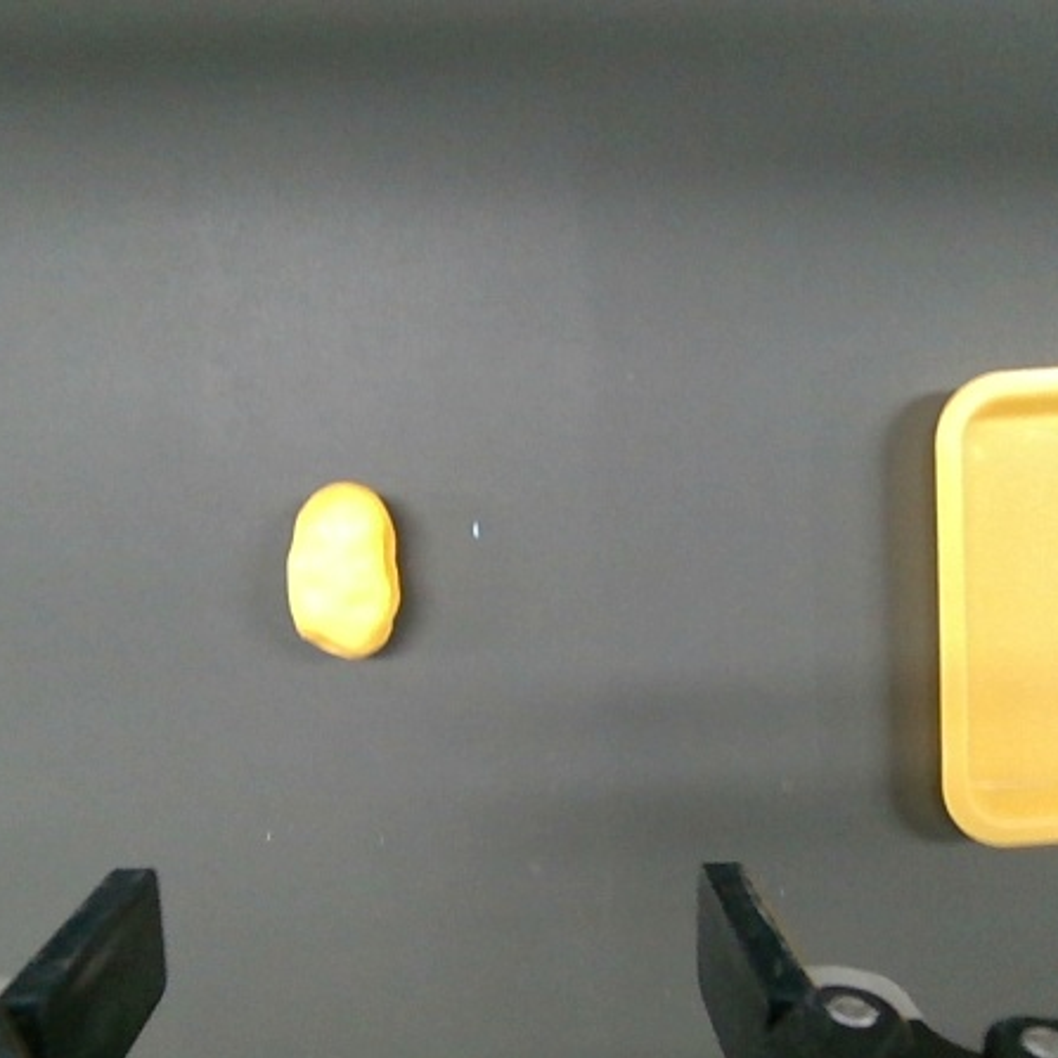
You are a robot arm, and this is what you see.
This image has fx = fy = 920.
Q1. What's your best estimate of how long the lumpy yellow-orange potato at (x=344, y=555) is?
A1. 9.4 cm.

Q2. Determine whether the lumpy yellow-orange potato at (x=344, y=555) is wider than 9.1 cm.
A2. No.

